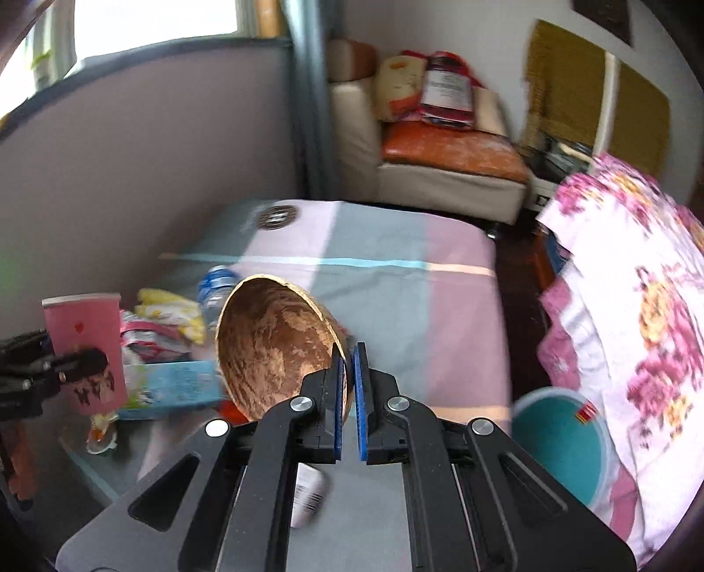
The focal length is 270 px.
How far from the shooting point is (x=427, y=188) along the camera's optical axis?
1.036 m

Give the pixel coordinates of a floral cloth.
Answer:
[638,308]

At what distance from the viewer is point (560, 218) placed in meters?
0.554

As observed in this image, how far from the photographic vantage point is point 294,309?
0.163 meters

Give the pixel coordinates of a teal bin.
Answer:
(559, 440)

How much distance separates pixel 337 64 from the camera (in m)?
0.800

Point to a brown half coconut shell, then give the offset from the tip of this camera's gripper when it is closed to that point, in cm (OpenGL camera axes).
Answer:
(273,348), offset (-5.0, -0.5, -4.0)

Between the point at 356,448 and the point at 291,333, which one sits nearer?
the point at 291,333

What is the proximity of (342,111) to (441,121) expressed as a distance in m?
0.506

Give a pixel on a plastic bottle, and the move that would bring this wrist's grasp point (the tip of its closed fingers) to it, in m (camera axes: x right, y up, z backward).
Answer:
[216, 286], offset (-0.149, 0.034, -0.150)

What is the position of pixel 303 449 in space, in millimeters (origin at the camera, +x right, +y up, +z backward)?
(-13, -46, -65)

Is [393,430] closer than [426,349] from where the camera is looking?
Yes

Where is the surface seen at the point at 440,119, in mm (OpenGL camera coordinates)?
(435, 778, -1055)

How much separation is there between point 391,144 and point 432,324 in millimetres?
945

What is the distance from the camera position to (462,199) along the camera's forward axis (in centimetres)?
103.1

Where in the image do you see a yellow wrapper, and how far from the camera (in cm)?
(172, 308), 30.5 cm

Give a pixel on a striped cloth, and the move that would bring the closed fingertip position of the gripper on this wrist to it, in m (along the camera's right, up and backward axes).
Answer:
[396, 308], offset (0.058, 0.007, -0.195)

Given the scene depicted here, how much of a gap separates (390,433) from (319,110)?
1069 millimetres

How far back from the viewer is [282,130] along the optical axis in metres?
0.944

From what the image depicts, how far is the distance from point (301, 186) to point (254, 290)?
114.1 cm

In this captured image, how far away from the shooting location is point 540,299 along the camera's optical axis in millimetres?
632

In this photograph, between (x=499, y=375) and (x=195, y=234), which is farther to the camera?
(x=195, y=234)

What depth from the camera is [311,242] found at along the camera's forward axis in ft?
1.384
